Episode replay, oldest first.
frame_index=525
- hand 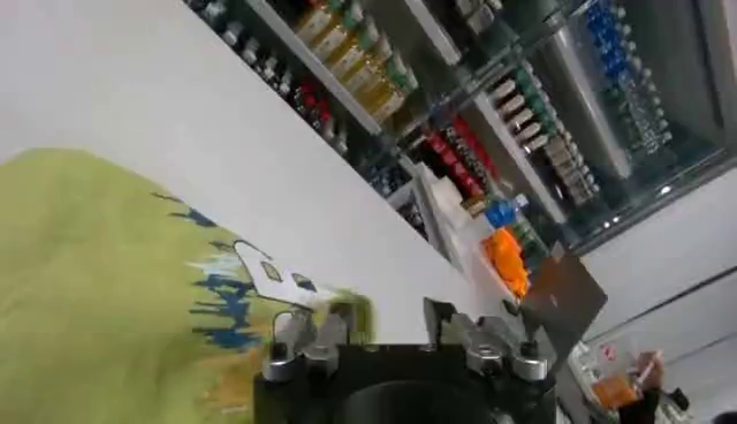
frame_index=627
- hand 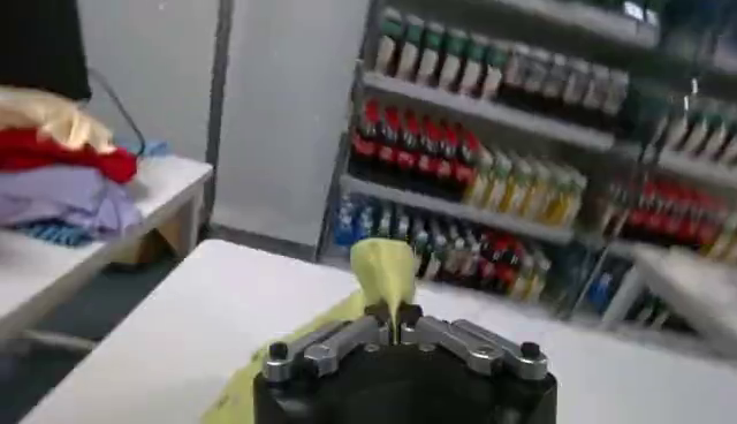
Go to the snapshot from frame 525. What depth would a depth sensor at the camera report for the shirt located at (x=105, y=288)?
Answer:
190 mm.
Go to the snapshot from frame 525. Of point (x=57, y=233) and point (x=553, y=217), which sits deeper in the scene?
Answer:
Point (x=553, y=217).
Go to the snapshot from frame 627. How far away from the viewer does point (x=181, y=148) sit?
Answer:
1892 mm.
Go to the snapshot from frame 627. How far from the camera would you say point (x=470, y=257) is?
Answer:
1438 mm.
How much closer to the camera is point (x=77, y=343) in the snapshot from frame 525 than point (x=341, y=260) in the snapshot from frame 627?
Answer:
1288 mm.
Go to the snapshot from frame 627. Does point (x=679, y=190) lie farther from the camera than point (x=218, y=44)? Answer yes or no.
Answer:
No.
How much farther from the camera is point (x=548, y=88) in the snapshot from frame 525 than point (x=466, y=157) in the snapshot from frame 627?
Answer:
236 mm.
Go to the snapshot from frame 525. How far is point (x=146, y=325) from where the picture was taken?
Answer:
196 mm.
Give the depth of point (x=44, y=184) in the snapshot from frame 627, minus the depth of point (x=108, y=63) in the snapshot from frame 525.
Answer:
286 mm.
